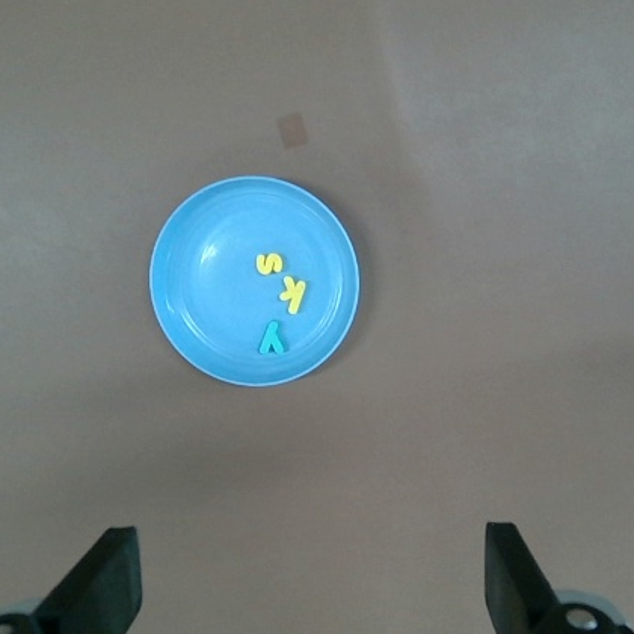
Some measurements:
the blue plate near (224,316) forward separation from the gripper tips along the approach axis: 0.41 m
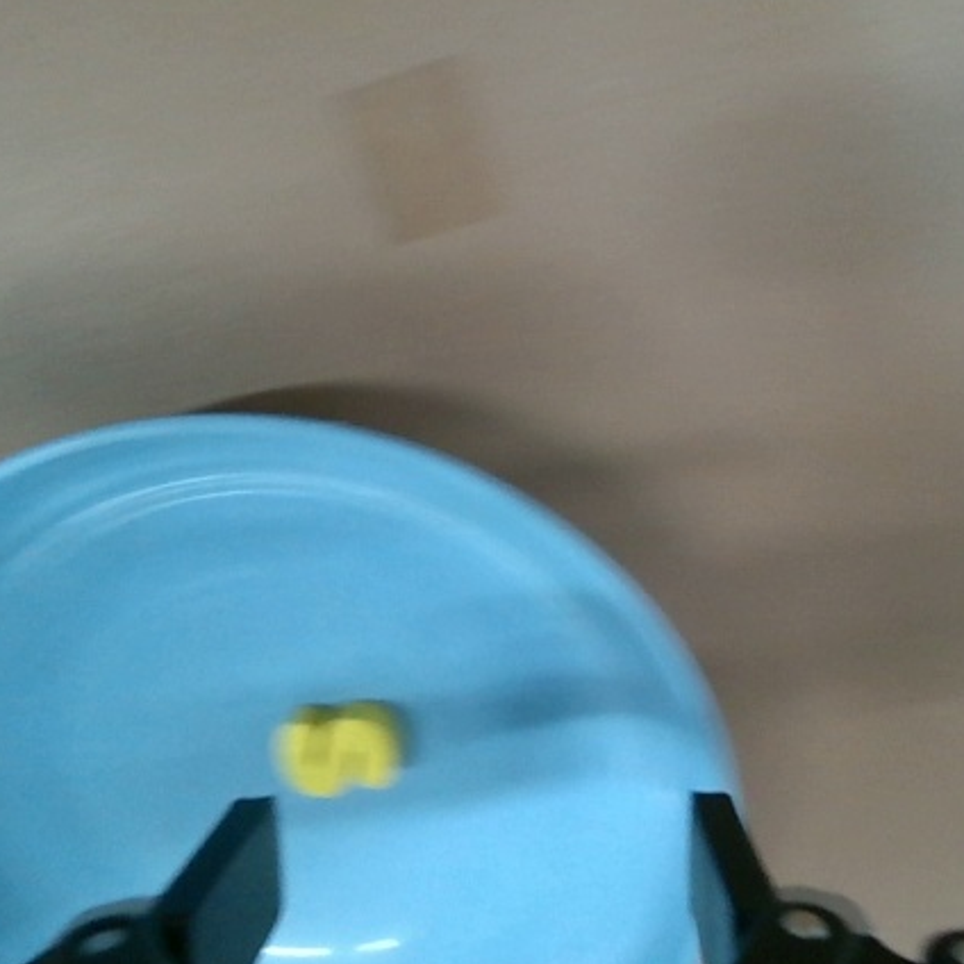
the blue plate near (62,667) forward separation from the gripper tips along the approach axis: 0.03 m
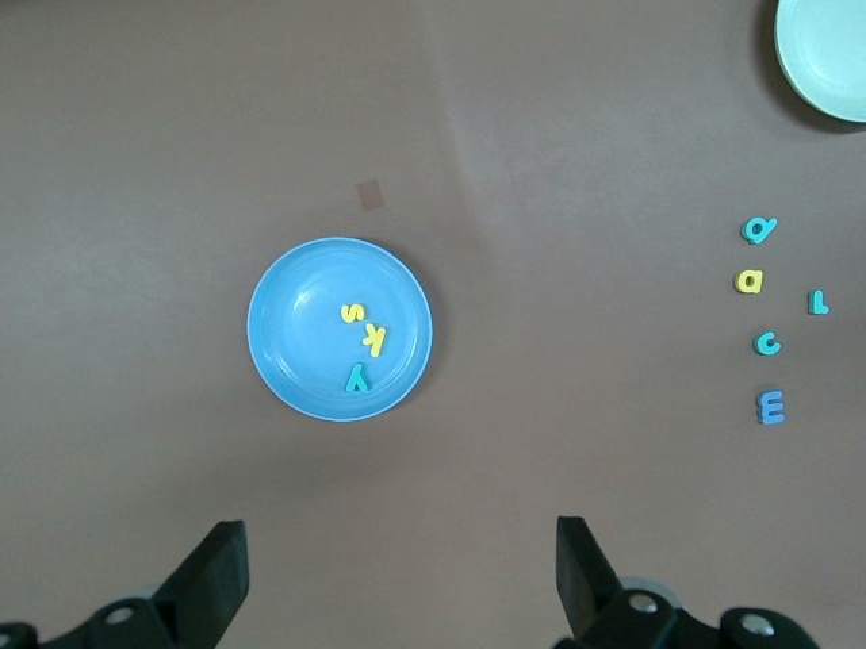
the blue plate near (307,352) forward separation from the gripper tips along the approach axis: 0.42 m
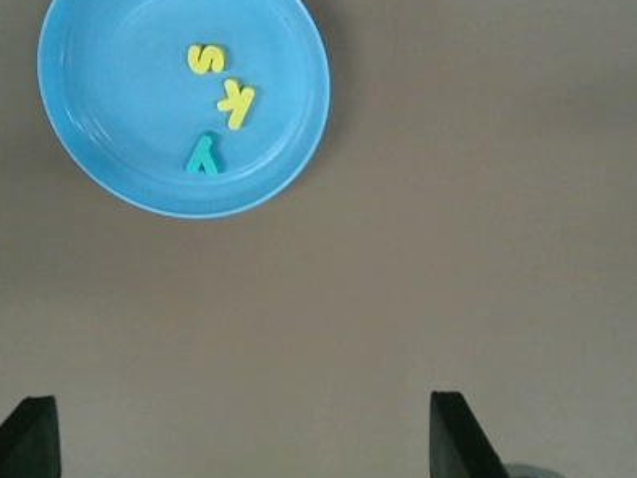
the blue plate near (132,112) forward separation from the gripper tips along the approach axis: 0.30 m
